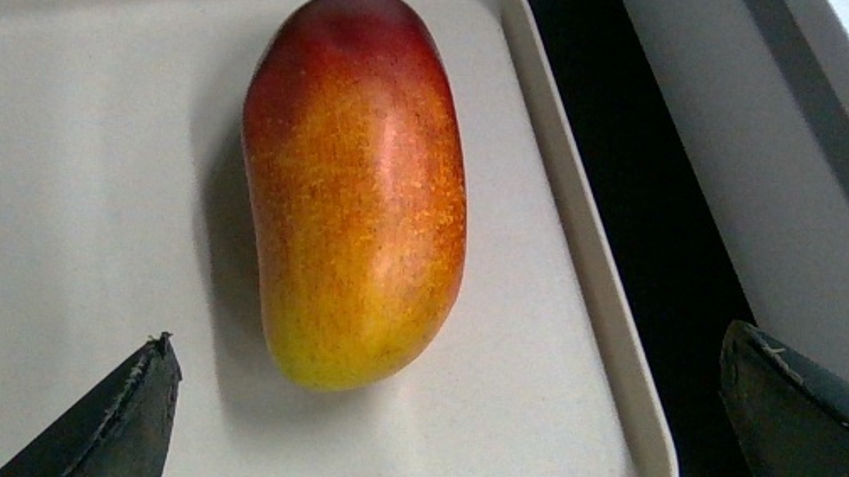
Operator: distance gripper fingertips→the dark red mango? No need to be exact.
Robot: 3 inches
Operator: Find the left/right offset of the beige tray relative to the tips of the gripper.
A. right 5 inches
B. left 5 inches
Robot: B. left 5 inches
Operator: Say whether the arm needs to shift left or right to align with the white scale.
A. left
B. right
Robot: B. right
